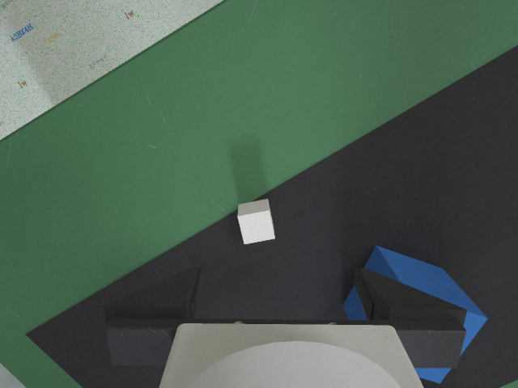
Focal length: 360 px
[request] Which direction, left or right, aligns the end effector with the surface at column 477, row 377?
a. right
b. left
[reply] a.
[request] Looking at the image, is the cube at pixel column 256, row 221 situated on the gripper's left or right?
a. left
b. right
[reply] a.
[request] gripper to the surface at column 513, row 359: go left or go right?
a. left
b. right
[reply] b.
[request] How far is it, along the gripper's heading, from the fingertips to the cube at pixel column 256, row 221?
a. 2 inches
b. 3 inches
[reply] b.
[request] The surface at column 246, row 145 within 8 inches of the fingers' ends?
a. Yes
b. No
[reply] a.
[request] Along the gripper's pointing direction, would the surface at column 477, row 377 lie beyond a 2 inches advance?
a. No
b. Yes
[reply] b.
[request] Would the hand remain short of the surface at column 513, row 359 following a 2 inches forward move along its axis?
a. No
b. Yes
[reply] b.
